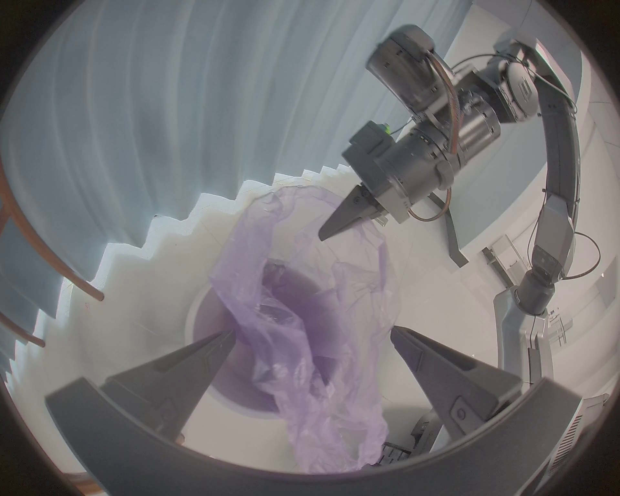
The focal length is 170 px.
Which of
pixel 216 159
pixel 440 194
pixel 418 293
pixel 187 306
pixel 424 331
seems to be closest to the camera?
pixel 187 306

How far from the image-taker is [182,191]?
15.96 inches

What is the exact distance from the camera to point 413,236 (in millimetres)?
1015

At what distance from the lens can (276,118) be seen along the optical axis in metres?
0.524

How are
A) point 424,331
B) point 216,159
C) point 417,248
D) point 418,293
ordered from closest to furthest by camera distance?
point 216,159 < point 424,331 < point 418,293 < point 417,248

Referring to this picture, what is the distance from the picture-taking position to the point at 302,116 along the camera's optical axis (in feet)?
2.014

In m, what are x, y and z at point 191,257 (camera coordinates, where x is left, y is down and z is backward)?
(0.368, 0.029, -0.458)

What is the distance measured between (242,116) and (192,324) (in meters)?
0.520

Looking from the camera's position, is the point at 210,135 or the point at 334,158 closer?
the point at 210,135

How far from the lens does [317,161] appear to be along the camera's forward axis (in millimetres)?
939

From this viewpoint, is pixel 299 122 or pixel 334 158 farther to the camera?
pixel 334 158

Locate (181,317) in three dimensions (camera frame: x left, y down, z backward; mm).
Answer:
(334, 180, -351)

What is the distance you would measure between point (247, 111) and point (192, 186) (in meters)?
0.292

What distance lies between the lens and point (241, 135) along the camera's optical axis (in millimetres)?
426

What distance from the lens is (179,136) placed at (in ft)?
0.946

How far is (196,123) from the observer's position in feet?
1.165

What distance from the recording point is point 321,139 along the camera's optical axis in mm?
808

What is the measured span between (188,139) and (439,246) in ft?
5.103

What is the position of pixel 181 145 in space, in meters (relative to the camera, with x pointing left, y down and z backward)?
(0.324, -0.261, -0.318)

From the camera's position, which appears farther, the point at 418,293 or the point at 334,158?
the point at 334,158

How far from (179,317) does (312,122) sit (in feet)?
2.930

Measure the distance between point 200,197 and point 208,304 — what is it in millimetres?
573

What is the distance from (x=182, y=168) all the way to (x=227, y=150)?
0.162m
